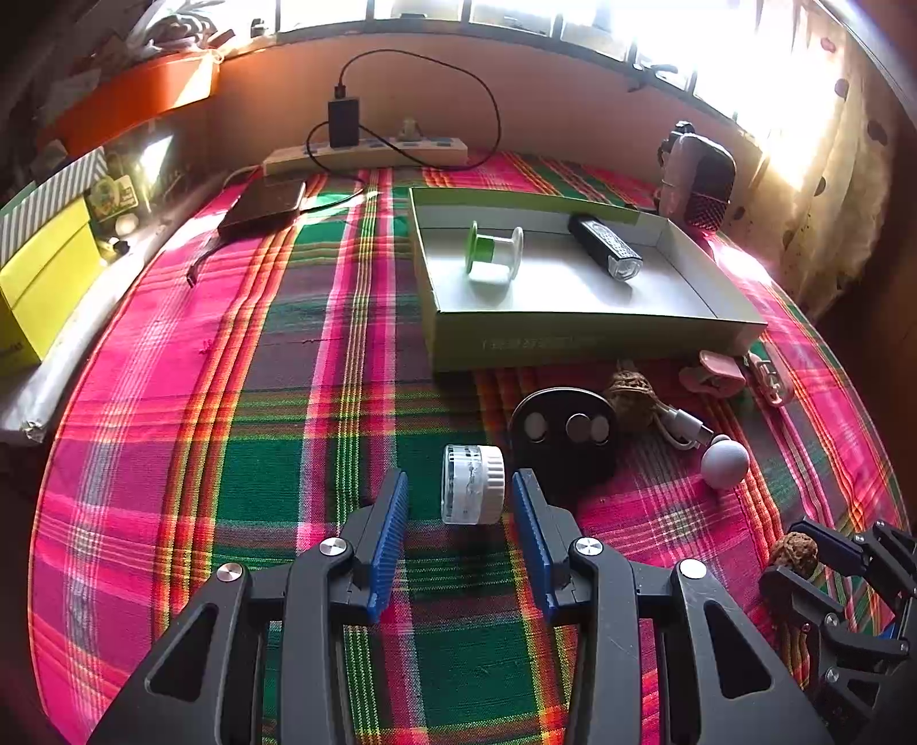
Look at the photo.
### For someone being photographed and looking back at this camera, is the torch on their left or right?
Left

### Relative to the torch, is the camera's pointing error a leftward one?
Yes

